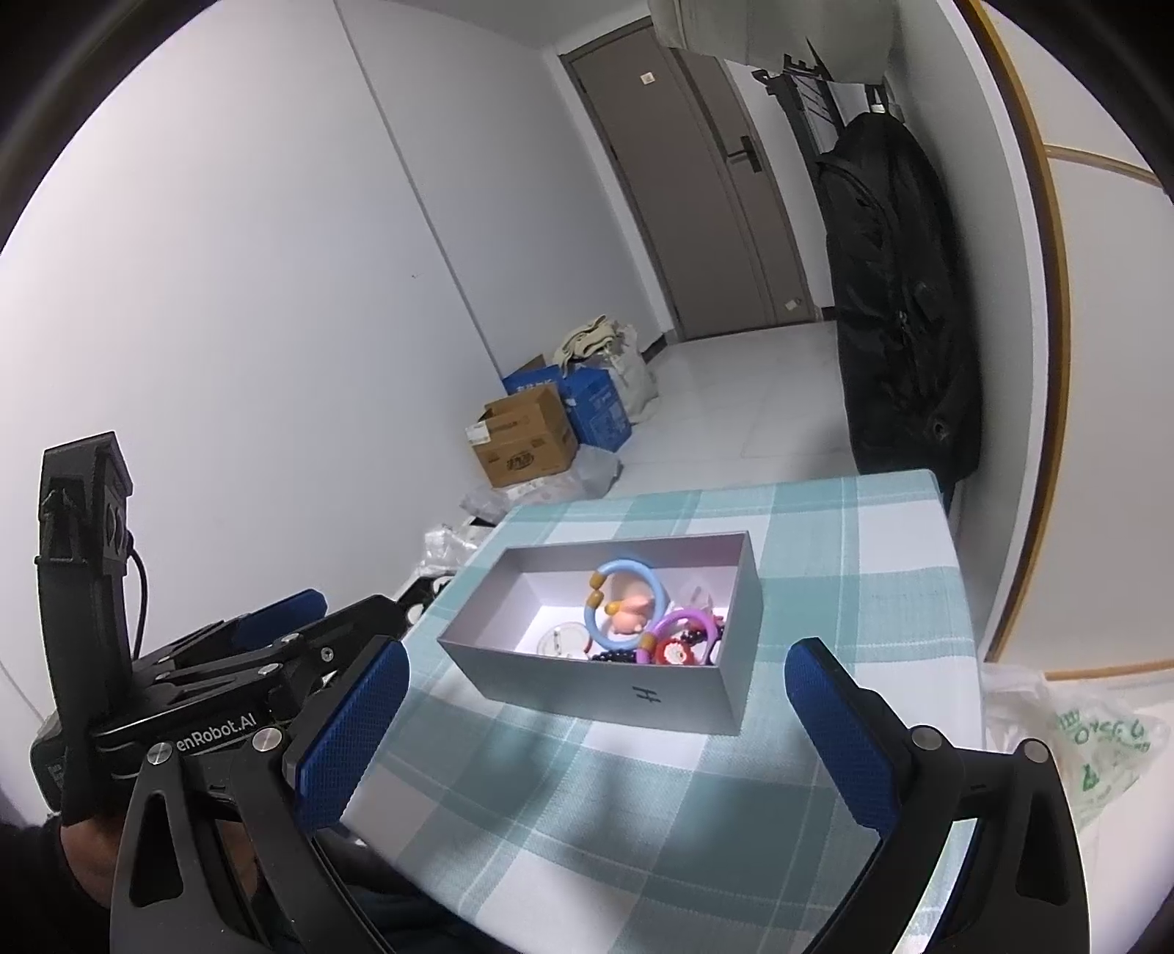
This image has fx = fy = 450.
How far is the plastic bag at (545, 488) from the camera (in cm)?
137.6
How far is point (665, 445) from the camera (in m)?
1.514
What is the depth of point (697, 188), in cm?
193.9
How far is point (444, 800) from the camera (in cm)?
22.7
